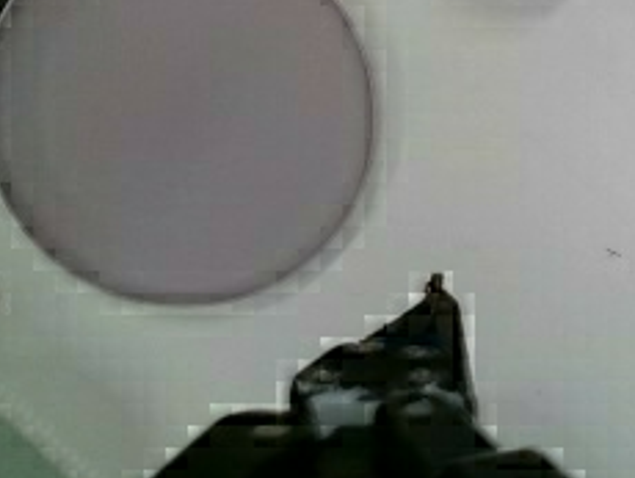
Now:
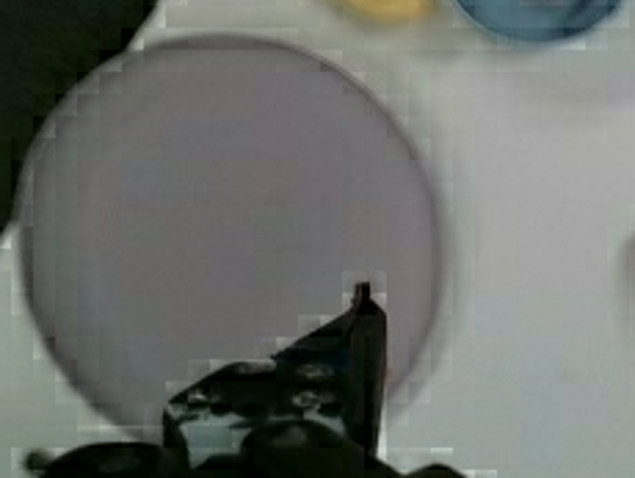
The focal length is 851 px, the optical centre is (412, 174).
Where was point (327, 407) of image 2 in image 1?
on the gripper
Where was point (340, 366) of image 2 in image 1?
on the gripper
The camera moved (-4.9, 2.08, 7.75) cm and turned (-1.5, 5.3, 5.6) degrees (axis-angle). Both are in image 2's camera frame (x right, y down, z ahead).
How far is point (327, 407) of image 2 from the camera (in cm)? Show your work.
Match in image 1: it moves with the camera, so can't triangulate
Depth by eye ≈ 11.2 cm
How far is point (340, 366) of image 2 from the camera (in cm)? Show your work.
Match in image 1: it moves with the camera, so can't triangulate
Depth by eye ≈ 12.6 cm
